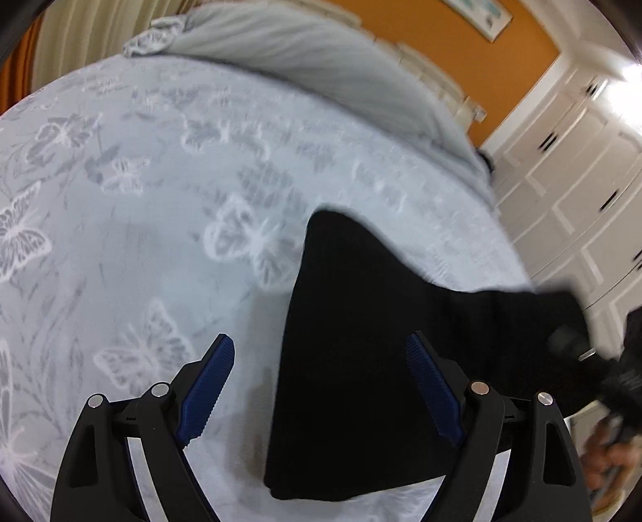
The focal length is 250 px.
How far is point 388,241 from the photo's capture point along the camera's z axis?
365 millimetres

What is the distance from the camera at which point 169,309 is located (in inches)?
6.51

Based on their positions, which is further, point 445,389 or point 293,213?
point 293,213

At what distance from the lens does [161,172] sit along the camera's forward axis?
9.28 inches

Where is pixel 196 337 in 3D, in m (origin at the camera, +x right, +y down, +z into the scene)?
(-0.091, 0.055, 0.165)

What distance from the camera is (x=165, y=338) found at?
151 millimetres

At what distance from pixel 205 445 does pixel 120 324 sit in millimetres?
103

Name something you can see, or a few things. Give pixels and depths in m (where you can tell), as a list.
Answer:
- bed (134,199): 0.199 m
- orange wall (484,55)

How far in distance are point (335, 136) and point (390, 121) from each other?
38.6 centimetres

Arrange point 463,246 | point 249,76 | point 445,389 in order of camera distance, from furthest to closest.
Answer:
point 249,76, point 463,246, point 445,389

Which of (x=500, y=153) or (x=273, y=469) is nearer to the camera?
(x=273, y=469)

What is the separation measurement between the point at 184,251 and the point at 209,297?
4.9cm

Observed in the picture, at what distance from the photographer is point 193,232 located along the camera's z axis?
0.707 feet

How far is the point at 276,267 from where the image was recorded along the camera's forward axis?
9.43 inches

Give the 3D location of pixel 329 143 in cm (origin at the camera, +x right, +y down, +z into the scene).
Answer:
(1.7, -24.6, 49.3)

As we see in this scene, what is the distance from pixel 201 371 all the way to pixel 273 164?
0.318 m

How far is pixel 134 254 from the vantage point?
0.563 feet

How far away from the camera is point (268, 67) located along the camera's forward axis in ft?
2.043
